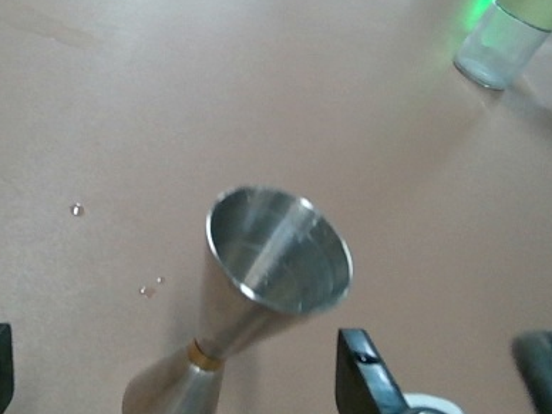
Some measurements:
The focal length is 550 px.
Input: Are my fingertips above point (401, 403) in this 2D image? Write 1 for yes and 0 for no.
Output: 1
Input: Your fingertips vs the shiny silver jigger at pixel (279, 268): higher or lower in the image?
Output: lower
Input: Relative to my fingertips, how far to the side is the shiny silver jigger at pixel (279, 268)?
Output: right: 0.034 m
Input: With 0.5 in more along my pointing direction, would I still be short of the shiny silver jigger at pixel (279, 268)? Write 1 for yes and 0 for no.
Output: 1
